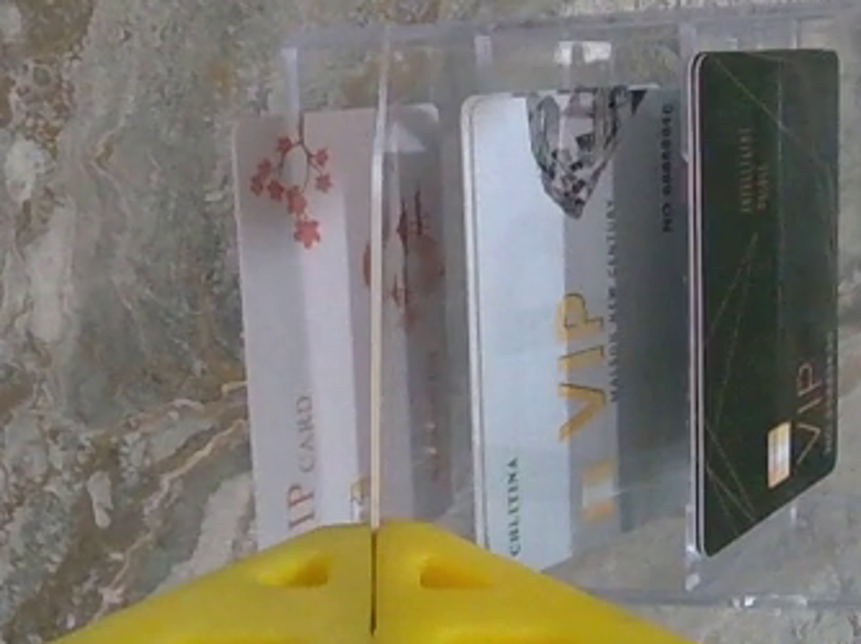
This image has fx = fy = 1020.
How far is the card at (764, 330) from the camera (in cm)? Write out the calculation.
True size ≈ 8.5 cm
Edge pixels: (764, 52), (764, 519)
Size in the image = 519 − 52 = 467 px
Distance = focal length × true size / size in the image = 1020 × 8.5 / 467 = 18.6 cm
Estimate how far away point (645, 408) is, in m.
0.193
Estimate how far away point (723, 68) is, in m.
0.166
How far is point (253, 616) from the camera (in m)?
0.072
